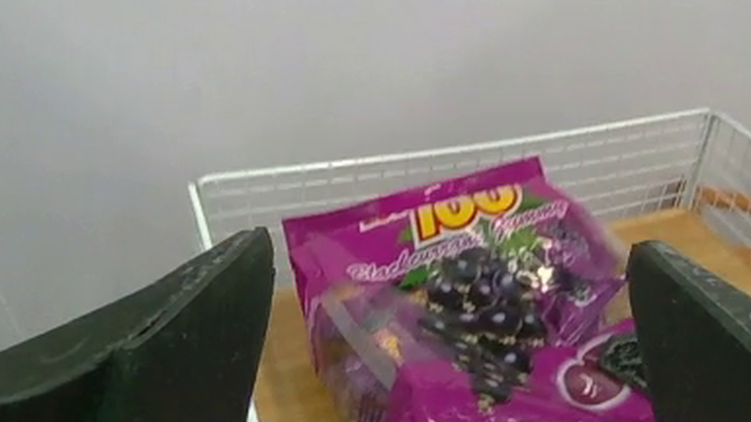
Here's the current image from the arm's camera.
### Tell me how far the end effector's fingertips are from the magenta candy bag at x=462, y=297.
6.3 inches

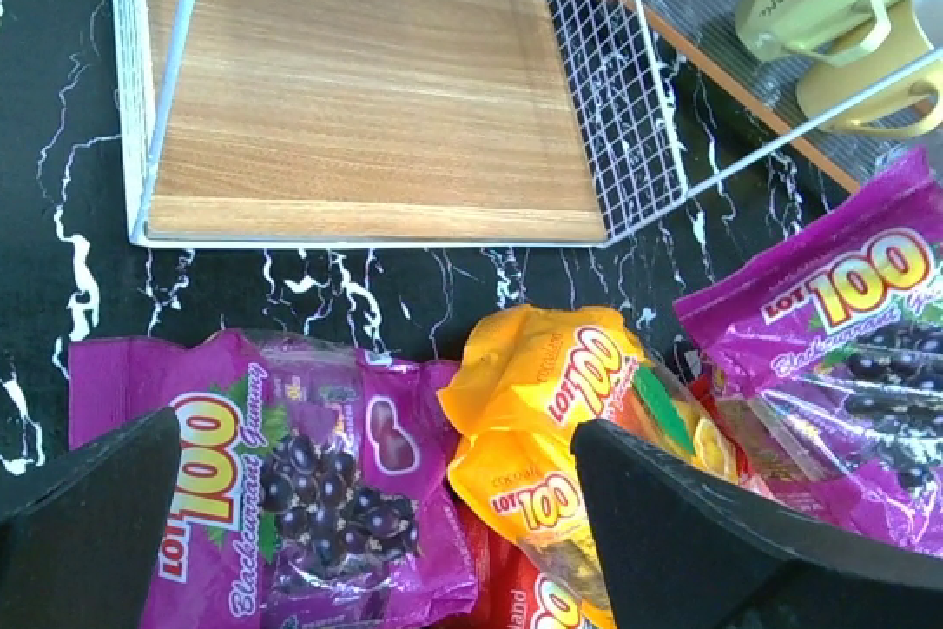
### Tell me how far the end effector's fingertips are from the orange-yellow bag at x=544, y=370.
7.2 inches

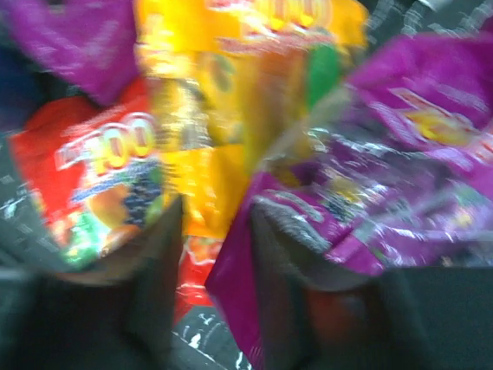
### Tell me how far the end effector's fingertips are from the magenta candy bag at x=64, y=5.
6.1 inches

